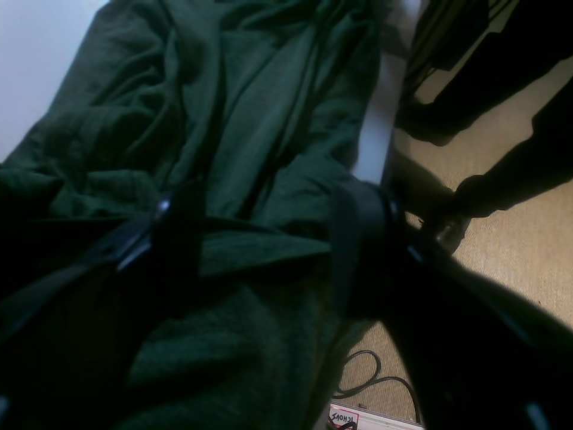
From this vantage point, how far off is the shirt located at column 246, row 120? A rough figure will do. That's 22 cm.
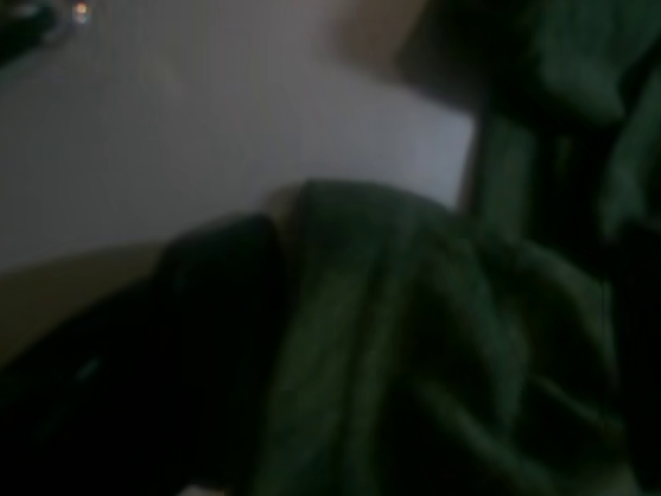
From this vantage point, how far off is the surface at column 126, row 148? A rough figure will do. That's 12 cm.
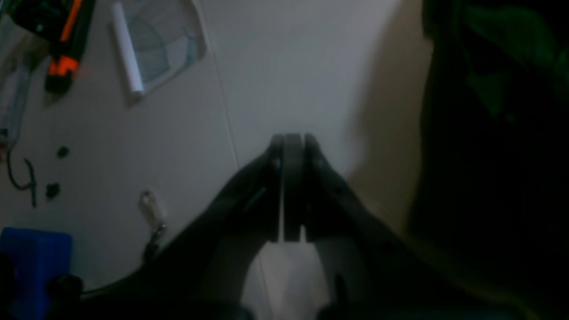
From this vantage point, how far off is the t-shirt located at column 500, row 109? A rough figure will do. That's 16 cm.
